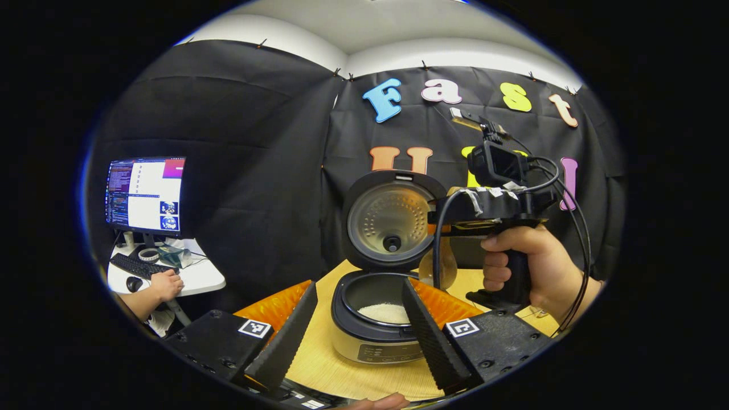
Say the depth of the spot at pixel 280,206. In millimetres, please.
821 millimetres

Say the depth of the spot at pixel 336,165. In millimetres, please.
936 millimetres

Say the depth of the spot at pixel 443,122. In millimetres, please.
754 millimetres

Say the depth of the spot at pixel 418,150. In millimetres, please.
823 millimetres

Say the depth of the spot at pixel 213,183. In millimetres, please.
579 millimetres

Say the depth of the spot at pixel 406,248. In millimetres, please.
381 millimetres

